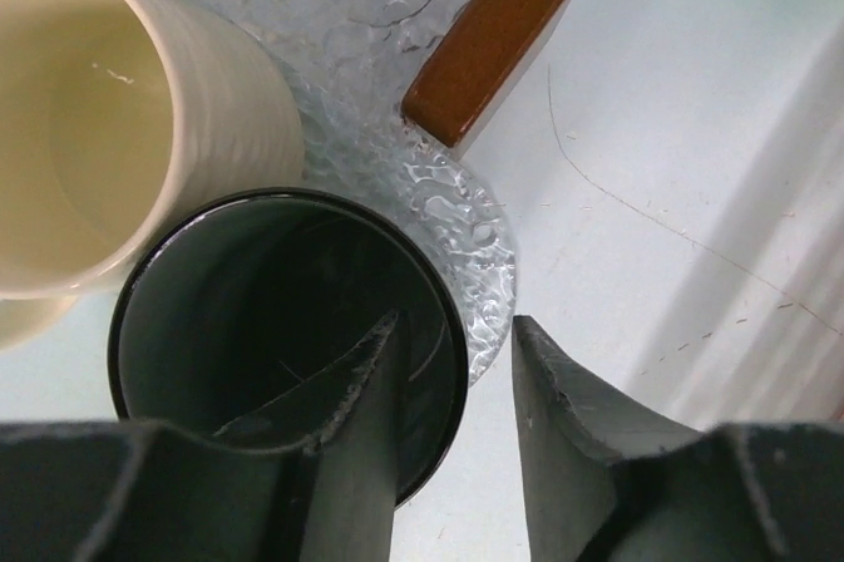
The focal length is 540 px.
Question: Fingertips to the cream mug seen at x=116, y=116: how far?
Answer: 0.161 meters

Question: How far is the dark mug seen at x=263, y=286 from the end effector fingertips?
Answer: 0.090 meters

